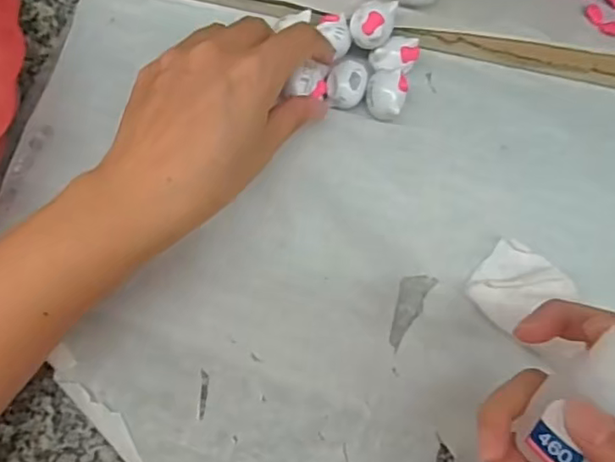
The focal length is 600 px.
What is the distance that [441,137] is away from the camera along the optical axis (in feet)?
1.06

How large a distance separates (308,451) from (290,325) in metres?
0.06

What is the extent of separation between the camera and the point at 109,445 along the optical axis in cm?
28.2

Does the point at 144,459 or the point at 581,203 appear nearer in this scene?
the point at 144,459

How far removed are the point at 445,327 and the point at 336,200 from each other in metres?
0.08

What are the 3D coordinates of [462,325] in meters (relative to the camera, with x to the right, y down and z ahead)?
(0.077, 0.047, 0.303)

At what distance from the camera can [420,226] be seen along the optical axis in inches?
12.29

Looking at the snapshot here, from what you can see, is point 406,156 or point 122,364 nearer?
point 122,364

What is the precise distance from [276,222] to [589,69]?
0.19 m

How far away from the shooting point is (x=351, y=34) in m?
0.31

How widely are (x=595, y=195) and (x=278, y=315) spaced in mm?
178

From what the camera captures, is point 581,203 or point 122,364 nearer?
point 122,364

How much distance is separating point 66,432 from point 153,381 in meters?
0.05

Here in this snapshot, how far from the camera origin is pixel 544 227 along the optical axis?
1.034ft

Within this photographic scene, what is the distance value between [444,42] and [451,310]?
0.14m

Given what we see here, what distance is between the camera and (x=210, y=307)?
29.3cm

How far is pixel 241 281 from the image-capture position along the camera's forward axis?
0.974 ft

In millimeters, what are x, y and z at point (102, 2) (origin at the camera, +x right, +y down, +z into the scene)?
(-116, -129, 326)

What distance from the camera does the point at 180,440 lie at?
0.929 feet

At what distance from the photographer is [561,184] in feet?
1.05

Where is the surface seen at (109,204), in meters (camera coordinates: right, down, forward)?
(-0.078, -0.010, 0.231)
